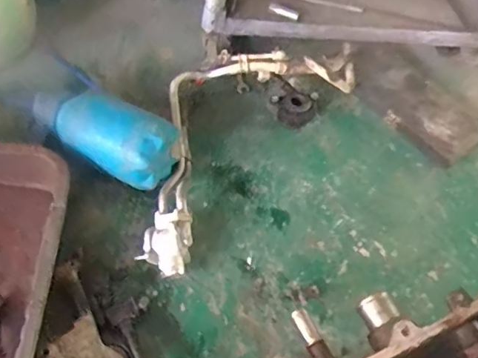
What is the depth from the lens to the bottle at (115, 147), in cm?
99.3
